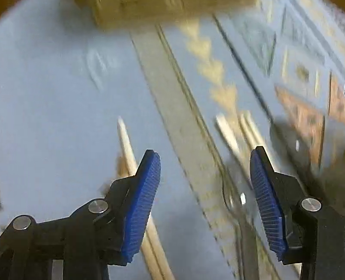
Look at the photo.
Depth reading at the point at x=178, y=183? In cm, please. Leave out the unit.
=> 18.7
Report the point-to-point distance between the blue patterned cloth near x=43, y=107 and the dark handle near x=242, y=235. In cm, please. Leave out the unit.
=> 17.7
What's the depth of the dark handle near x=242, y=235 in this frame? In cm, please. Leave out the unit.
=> 18.0
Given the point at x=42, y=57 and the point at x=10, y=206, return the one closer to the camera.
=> point at x=10, y=206
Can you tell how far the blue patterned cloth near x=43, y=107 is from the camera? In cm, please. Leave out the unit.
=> 18.9
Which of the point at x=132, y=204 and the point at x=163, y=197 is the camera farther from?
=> point at x=163, y=197
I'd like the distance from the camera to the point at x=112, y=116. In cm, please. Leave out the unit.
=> 19.6
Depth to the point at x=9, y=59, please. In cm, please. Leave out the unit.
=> 19.5
